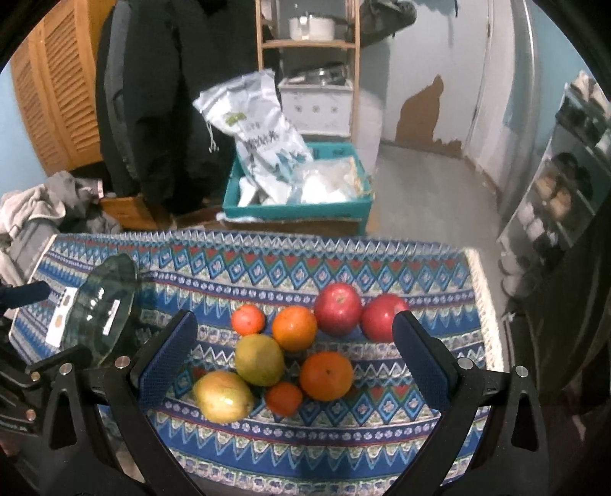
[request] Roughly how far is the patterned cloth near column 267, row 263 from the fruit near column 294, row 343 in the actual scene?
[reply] Roughly 15.6 centimeters
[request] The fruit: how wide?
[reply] Roughly 6.0 centimeters
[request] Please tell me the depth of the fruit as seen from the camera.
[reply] Roughly 27.9 centimeters
